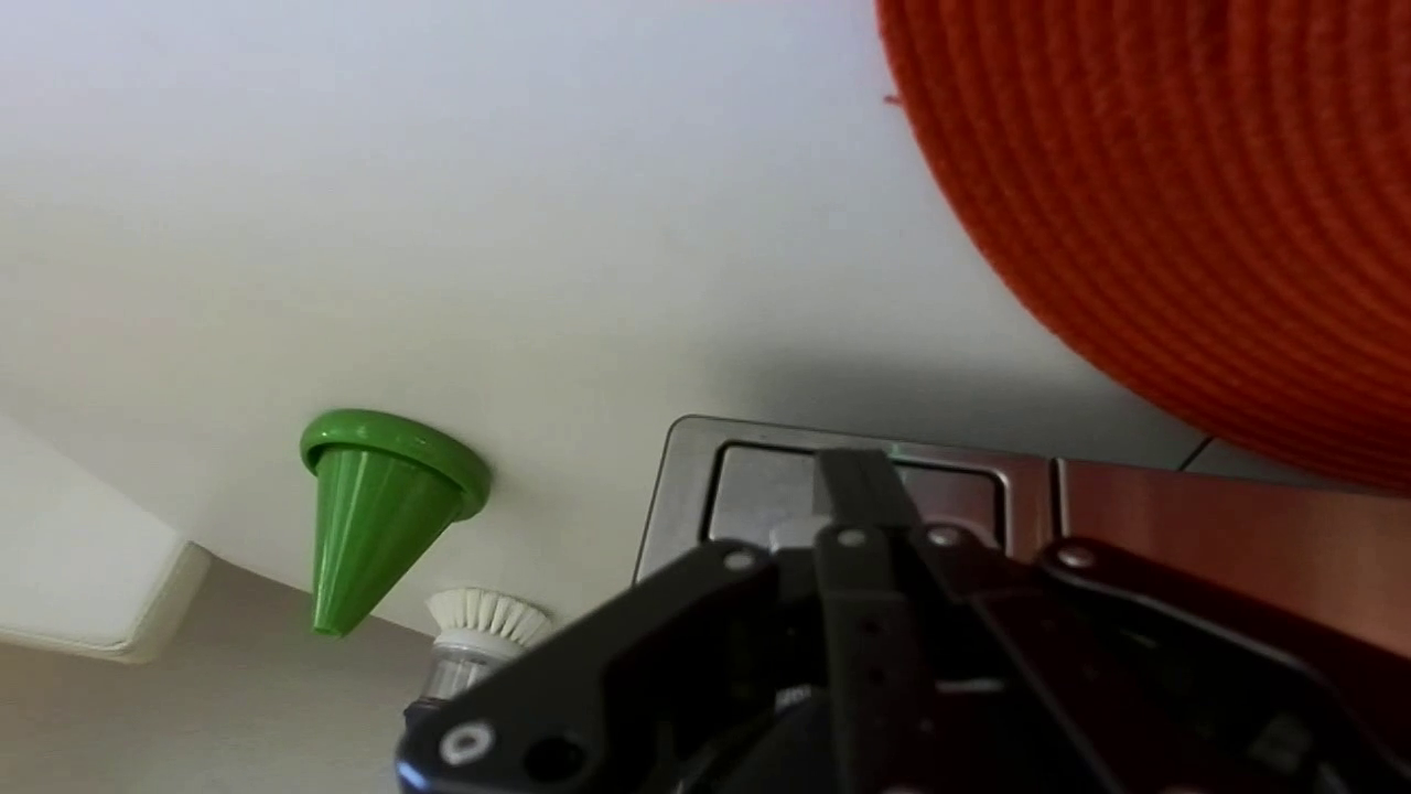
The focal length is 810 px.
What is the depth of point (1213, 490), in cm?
17.6
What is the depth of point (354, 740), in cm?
66.6
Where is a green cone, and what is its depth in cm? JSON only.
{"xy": [404, 481], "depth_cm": 28.5}
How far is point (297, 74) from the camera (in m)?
0.161
